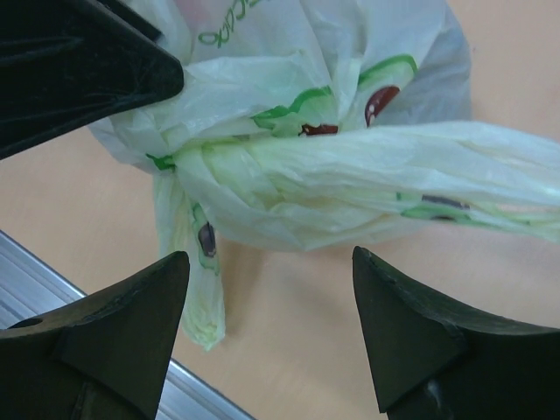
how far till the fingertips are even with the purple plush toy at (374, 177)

This photo doesn't show any purple plush toy.

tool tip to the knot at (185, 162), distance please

2.1 inches

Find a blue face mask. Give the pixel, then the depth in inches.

I can't spot any blue face mask.

